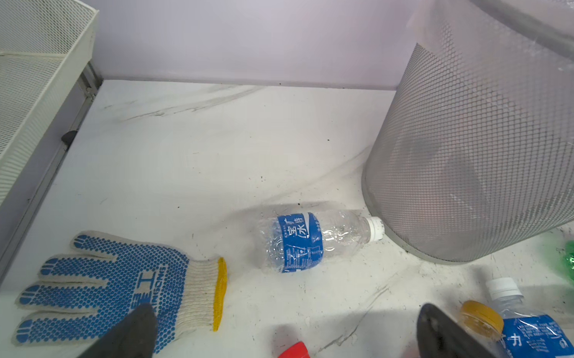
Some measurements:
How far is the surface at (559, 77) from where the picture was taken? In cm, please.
approx. 15.1 centimetres
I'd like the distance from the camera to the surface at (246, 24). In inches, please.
approx. 18.7 inches
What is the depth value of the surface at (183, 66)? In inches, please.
approx. 20.8 inches
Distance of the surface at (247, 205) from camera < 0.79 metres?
yes
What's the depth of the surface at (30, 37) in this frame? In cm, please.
approx. 28.3 centimetres
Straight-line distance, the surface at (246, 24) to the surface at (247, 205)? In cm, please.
approx. 31.8 centimetres
